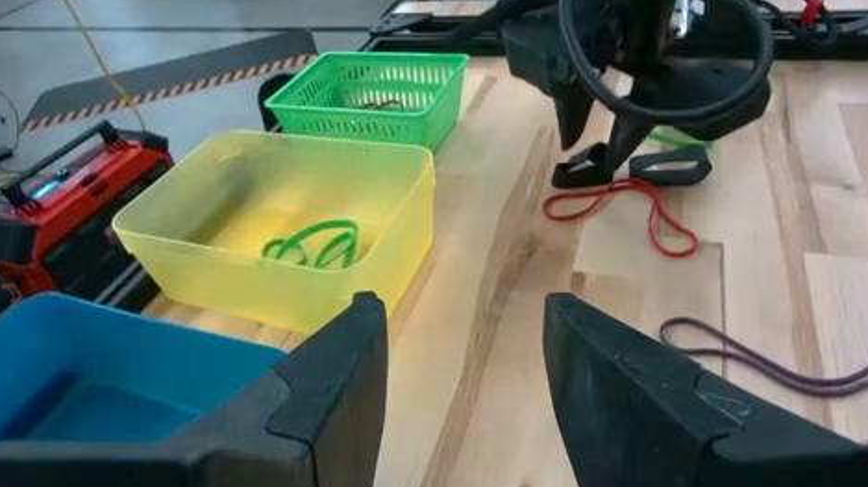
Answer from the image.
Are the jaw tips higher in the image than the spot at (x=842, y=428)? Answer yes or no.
Yes.
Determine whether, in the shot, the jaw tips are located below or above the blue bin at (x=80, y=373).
In the shot, the jaw tips are above the blue bin at (x=80, y=373).
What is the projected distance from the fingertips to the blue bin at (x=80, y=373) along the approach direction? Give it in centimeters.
About 20.3 cm, forward only.
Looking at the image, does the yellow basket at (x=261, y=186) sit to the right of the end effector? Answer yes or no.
no
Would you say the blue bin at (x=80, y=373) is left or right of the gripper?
Left, as far as I can tell.
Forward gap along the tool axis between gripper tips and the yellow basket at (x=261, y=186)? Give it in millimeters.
Something like 358 mm.
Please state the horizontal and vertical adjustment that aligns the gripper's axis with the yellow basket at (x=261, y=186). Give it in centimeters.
Move 13.1 cm left and 8.7 cm down.
